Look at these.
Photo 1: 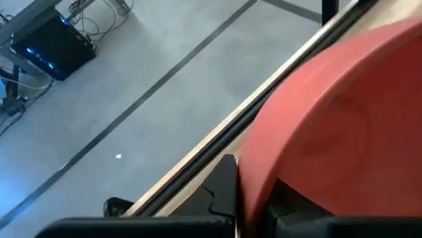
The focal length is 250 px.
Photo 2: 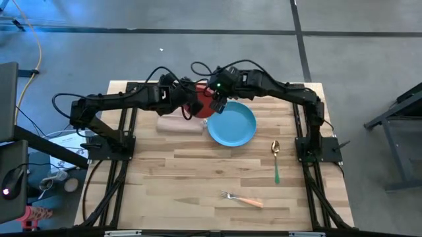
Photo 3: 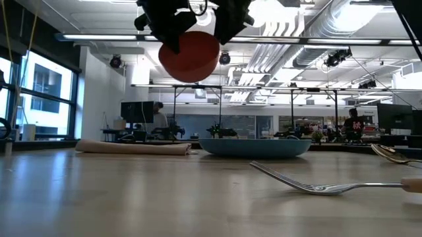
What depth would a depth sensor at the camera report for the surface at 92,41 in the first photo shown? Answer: 2.73m
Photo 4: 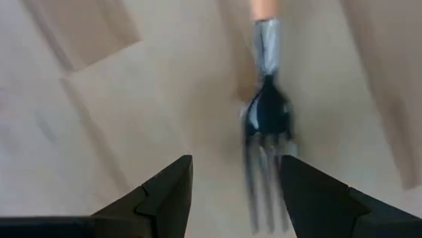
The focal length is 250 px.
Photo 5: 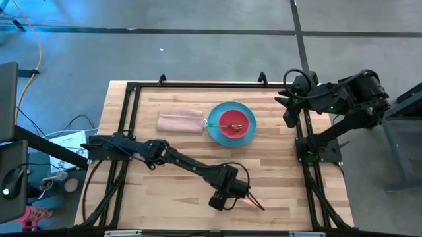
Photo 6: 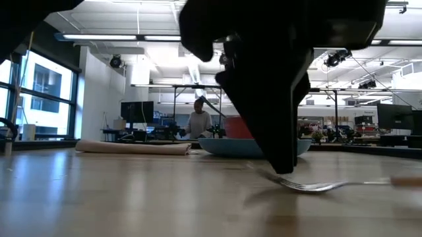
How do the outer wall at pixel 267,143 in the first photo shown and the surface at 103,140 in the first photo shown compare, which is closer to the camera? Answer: the outer wall at pixel 267,143 in the first photo shown
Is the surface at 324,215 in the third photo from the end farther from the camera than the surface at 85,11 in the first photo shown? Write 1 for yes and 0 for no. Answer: 0
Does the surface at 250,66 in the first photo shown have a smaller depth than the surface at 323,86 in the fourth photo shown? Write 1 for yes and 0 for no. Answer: 0
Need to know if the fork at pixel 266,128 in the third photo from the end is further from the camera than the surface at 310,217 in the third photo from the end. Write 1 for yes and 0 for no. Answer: 1
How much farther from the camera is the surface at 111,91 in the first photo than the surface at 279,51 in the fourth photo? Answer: 2.10m
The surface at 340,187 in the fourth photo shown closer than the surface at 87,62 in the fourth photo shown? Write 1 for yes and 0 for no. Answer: 1
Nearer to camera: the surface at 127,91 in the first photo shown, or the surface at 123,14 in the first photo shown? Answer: the surface at 127,91 in the first photo shown
